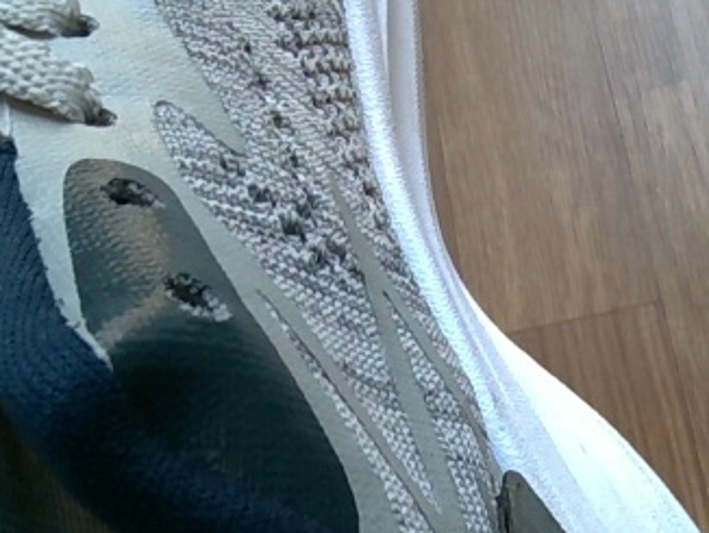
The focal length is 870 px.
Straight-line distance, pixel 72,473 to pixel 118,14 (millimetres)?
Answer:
Roughly 55 mm.
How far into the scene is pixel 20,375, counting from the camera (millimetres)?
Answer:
Roughly 63 mm.
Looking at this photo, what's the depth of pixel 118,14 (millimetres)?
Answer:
97 mm, roughly.
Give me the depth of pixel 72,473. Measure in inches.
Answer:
About 2.4 in.
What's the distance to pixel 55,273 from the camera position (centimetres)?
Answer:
That's 6.9 cm.
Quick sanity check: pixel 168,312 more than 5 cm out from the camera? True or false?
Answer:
true
